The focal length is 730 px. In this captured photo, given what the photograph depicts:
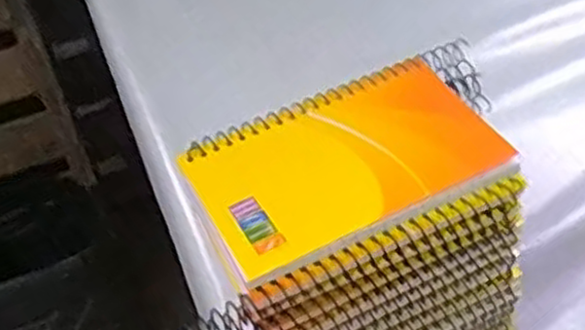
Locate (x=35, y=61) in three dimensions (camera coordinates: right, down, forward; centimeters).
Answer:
(-39.6, -15.9, 116.6)

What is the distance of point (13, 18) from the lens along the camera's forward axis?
1.12 m

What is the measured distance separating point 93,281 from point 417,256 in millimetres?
807

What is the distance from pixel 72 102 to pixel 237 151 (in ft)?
3.62

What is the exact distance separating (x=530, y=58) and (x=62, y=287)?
2.351ft

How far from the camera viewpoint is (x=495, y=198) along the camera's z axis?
1.016 ft

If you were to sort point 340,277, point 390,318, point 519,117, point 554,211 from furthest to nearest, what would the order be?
point 519,117, point 554,211, point 390,318, point 340,277

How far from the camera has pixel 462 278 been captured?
340 mm

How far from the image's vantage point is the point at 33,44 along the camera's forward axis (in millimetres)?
1147

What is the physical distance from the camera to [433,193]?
0.30 metres

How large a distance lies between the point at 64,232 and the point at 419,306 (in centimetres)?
103.1

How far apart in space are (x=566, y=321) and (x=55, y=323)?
807 millimetres

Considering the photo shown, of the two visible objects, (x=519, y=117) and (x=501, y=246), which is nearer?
(x=501, y=246)

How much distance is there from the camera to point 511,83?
0.60m

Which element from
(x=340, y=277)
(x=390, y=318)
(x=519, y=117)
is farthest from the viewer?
(x=519, y=117)

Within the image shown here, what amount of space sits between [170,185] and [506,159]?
37.8 cm

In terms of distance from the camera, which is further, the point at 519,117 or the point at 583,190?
the point at 519,117

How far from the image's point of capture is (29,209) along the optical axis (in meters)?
1.23

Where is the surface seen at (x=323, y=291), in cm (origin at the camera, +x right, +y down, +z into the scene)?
(1.3, 5.1, 29.7)

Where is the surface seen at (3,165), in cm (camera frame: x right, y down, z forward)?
(-46.7, 0.2, 122.5)

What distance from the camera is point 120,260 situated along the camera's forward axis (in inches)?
40.87

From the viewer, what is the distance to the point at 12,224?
1234 millimetres
